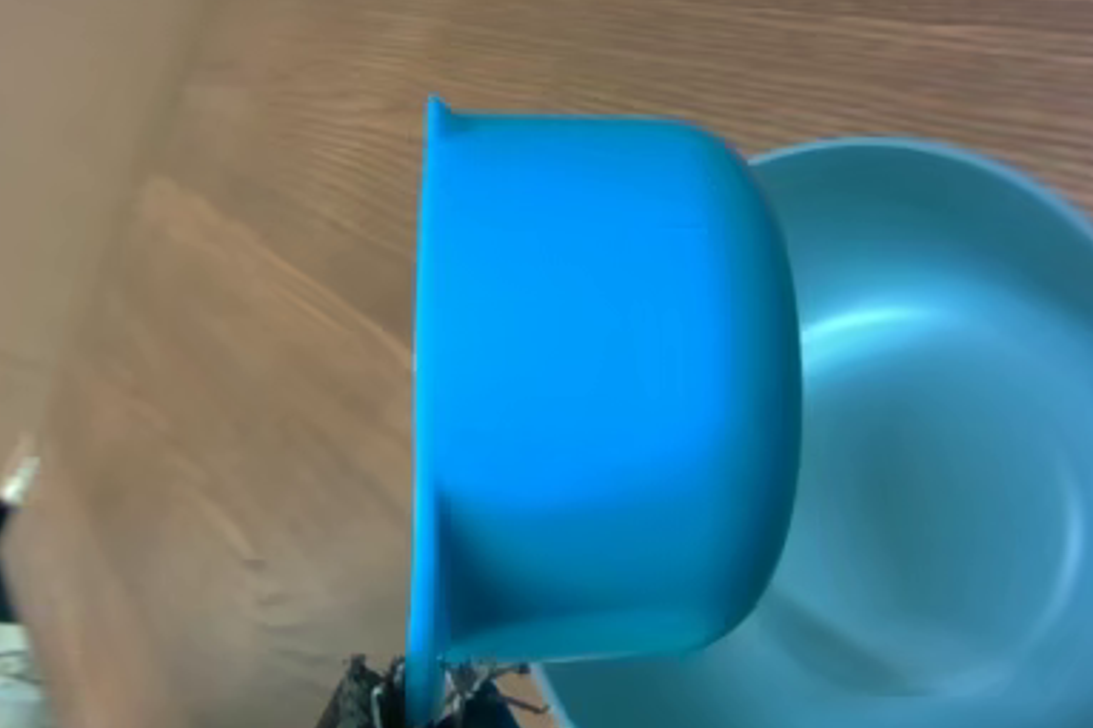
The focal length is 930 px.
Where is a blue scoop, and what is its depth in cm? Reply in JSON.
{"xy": [606, 335], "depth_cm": 9.5}
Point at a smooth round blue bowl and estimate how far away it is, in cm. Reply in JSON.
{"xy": [937, 678], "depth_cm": 23.5}
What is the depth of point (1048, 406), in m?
0.228
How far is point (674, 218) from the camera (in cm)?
10.0
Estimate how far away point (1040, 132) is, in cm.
28.7
